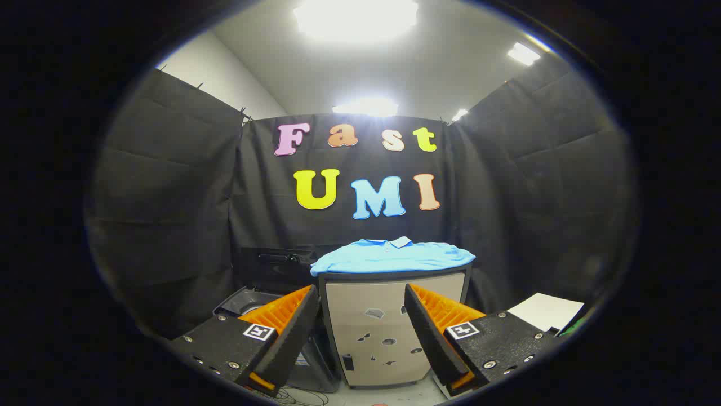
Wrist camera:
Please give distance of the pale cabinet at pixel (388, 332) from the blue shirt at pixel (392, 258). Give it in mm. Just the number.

258

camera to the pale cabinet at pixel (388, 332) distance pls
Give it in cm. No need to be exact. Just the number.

41

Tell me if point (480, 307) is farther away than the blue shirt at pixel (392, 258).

Yes.

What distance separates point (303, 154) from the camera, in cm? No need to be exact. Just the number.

125

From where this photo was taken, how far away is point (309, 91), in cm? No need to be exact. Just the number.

214

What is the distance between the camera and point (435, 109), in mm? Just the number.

2588

